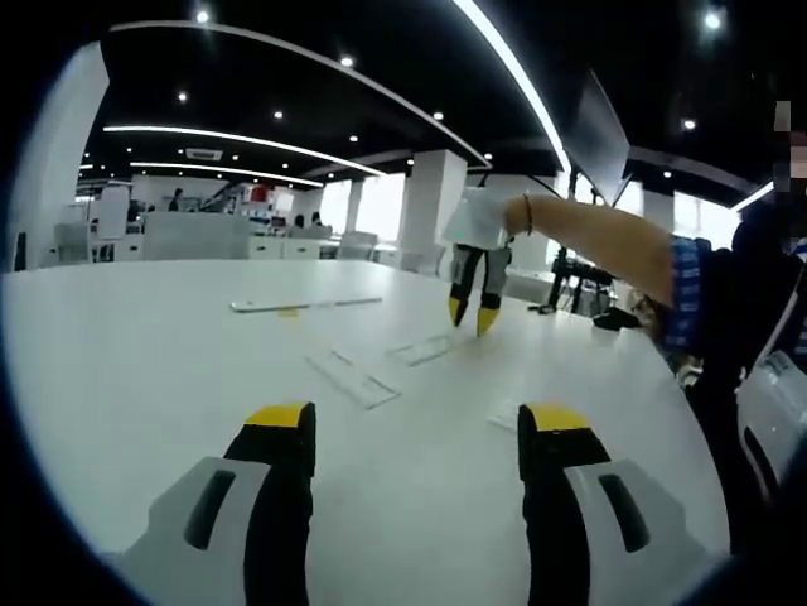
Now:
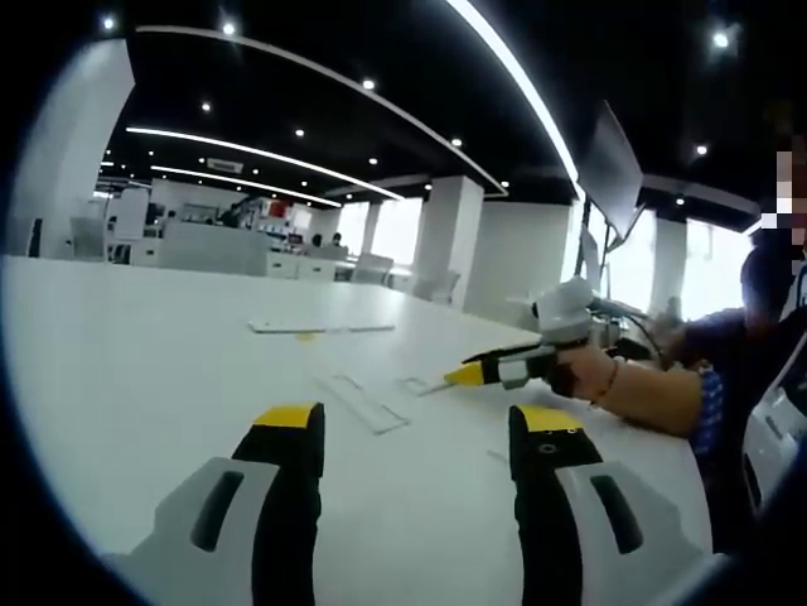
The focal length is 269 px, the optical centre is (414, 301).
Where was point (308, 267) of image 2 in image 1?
[292, 248]
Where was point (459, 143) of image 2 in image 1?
[441, 116]
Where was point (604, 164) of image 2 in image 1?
[590, 136]
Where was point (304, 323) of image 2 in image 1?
[290, 302]
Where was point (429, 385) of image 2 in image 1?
[419, 356]
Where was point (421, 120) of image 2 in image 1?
[402, 95]
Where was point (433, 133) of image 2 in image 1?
[414, 108]
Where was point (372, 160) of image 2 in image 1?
[353, 138]
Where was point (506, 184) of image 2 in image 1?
[489, 157]
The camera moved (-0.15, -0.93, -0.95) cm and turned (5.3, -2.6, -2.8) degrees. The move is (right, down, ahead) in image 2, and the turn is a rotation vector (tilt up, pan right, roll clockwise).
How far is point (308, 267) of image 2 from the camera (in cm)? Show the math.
In image 1: (292, 248)
Lens distortion: too large to triangulate
Depth: about 286.8 cm
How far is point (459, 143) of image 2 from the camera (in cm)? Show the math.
In image 1: (441, 116)
Lens distortion: too large to triangulate
Depth: about 353.8 cm
